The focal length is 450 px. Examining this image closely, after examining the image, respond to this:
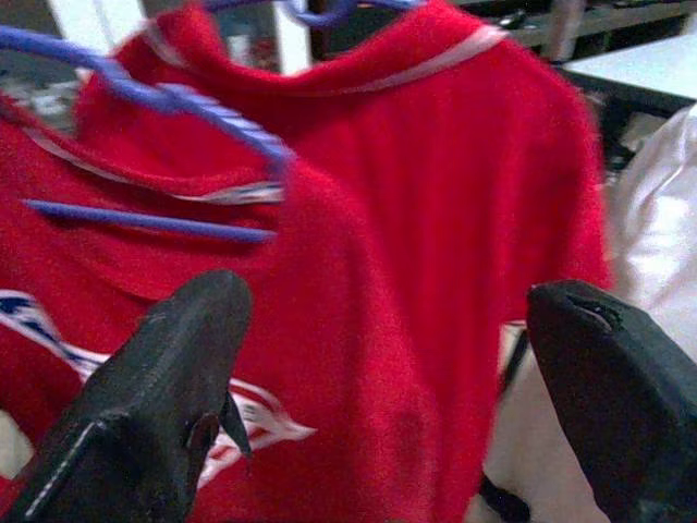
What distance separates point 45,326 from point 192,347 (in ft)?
0.732

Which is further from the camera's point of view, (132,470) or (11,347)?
(11,347)

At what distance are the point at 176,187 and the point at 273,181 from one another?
4.6cm

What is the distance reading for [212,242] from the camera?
211mm

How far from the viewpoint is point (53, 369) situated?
0.231m

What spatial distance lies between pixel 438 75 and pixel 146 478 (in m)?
0.202

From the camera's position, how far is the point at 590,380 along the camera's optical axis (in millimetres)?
78

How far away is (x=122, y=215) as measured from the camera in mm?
210

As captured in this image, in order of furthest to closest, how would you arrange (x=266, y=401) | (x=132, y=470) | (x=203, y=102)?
(x=266, y=401)
(x=203, y=102)
(x=132, y=470)

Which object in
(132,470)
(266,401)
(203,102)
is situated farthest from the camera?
(266,401)

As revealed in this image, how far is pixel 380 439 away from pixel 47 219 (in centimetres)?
20.6

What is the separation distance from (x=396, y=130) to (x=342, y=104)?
0.030 m

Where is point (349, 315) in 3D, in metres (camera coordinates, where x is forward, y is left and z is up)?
(0.210, 0.002, -0.026)

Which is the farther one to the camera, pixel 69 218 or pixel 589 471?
pixel 69 218

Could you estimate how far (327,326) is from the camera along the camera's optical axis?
213mm

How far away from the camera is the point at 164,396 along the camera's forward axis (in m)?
0.062

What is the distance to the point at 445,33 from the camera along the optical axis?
0.198m

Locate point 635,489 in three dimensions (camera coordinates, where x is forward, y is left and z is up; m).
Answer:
(0.067, -0.043, -0.035)

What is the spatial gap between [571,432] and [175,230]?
7.30 inches

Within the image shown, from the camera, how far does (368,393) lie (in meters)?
0.229

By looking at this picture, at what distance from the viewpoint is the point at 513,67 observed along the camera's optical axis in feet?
0.694

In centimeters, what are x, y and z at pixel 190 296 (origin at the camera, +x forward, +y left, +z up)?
(8.0, 2.9, -0.7)
